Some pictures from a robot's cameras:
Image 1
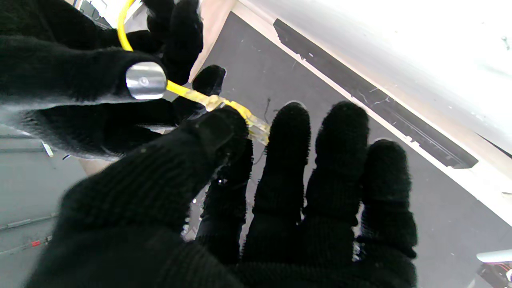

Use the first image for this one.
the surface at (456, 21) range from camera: 189 mm.
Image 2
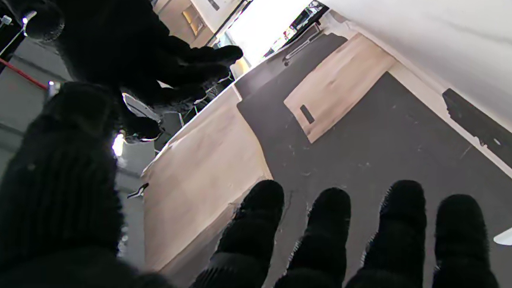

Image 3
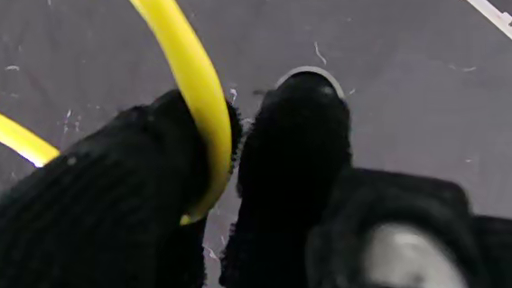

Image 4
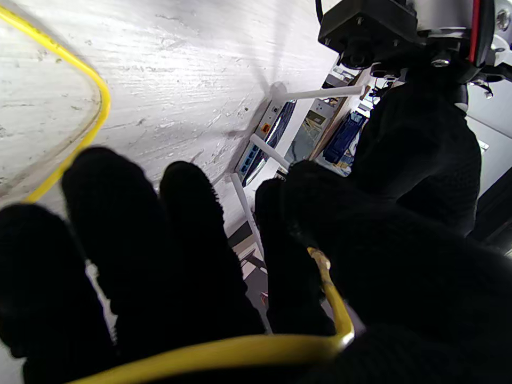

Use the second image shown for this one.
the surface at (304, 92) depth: 1019 mm.
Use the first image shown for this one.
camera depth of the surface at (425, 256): 500 mm.
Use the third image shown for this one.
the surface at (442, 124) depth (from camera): 582 mm.
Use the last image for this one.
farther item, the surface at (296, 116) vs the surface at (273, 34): The surface at (296, 116).
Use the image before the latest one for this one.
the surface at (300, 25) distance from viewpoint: 615 mm.
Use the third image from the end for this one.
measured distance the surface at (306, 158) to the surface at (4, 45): 3511 mm.
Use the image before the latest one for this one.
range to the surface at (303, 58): 620 mm.
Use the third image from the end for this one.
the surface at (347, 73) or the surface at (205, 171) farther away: The surface at (205, 171).
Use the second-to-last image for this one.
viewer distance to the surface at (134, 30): 693 mm.
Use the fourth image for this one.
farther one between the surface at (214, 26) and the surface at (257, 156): The surface at (257, 156).
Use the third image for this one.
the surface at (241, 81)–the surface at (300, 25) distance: 105 mm.
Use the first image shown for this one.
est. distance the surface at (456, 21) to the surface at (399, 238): 214 mm.
